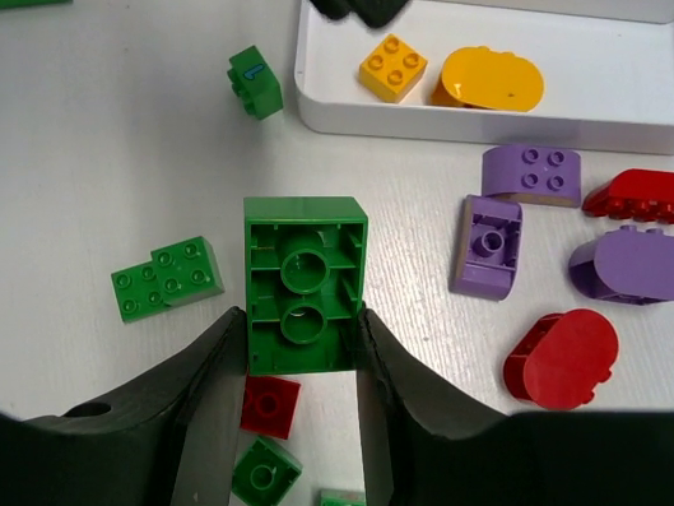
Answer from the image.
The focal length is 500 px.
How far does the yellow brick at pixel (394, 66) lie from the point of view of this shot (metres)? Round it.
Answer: 0.32
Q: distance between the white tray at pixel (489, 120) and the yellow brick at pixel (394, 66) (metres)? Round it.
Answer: 0.07
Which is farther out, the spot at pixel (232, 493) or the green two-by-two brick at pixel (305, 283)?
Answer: spot at pixel (232, 493)
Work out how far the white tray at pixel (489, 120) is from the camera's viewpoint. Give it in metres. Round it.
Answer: 0.30
